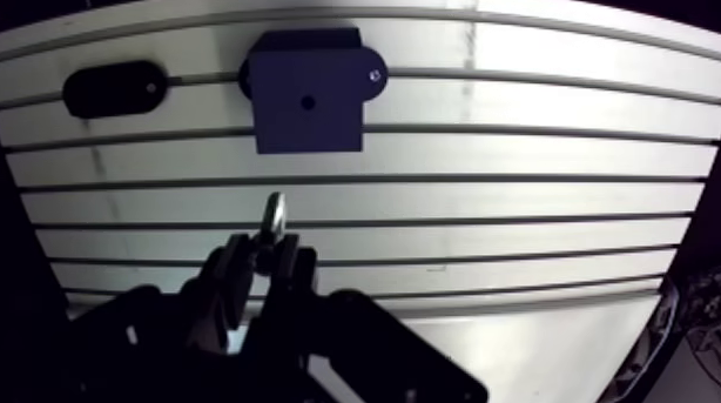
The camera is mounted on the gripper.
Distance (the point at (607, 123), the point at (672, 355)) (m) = 2.486
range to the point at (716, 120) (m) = 0.382
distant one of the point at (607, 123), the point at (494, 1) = point at (607, 123)
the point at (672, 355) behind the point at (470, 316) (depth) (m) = 1.538
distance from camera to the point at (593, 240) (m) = 0.464
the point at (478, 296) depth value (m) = 0.501
